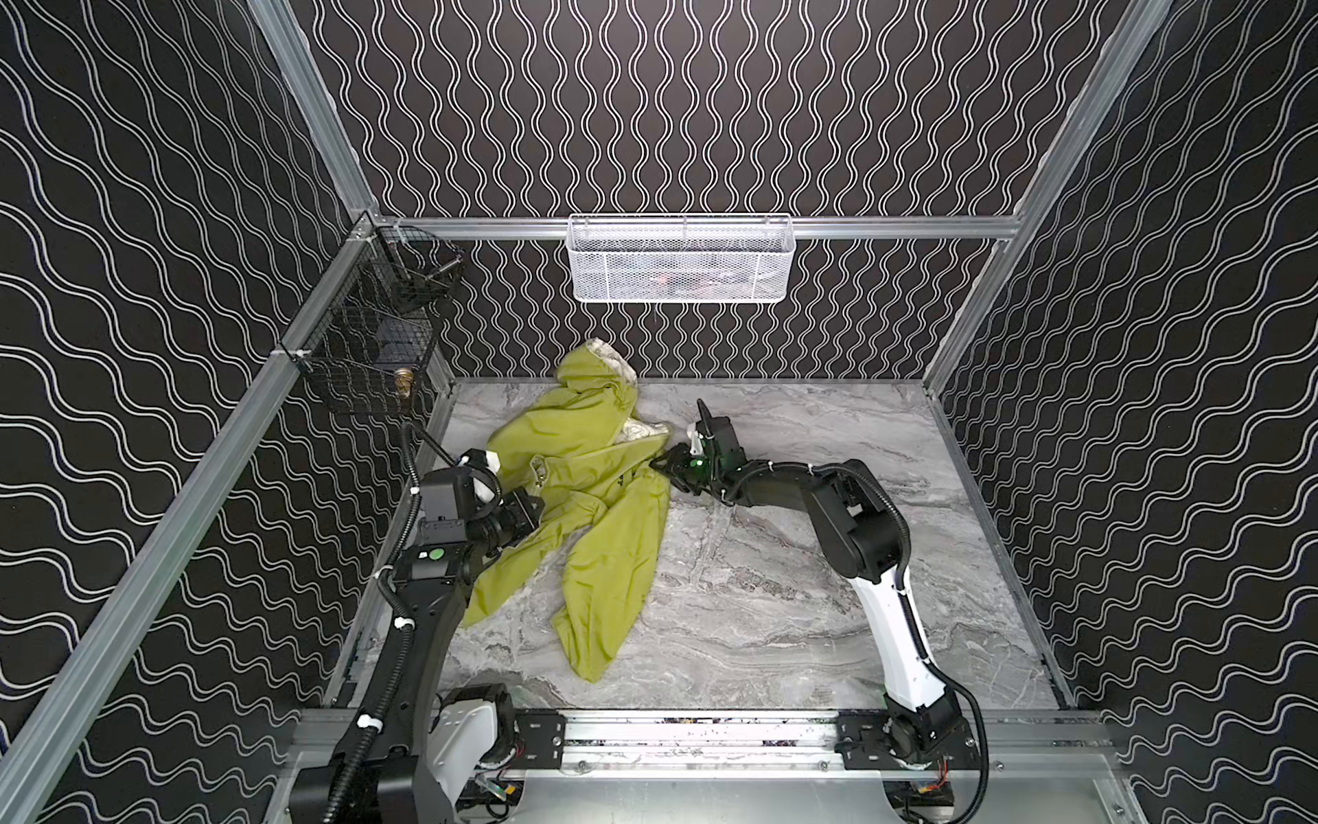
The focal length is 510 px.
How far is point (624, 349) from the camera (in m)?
1.192
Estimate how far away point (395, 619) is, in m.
0.508
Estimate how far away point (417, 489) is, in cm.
60.3
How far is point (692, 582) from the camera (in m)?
0.913
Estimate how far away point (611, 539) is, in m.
0.909
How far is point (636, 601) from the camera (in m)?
0.868
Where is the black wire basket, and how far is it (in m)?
(368, 337), 0.949 m
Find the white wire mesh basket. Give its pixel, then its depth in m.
(743, 265), 0.960 m
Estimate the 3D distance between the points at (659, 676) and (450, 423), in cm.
70.7
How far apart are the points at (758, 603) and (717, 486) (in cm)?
22.2
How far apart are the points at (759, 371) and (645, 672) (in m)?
0.734
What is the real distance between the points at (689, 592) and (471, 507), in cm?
43.2
